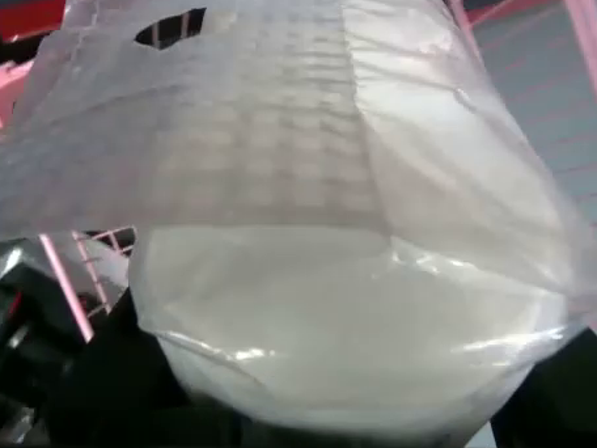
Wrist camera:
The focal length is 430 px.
far object the surface at (42, 9) vs the surface at (507, 77): The surface at (507, 77)
far object the surface at (523, 77) vs the surface at (50, 326): The surface at (523, 77)
far object the surface at (7, 332) vs the surface at (9, 75): The surface at (7, 332)
depth of the surface at (62, 320): 0.80m
the surface at (523, 77) → the surface at (50, 326) length: 1.19m
the surface at (507, 77) ↔ the surface at (7, 332) distance: 1.23m
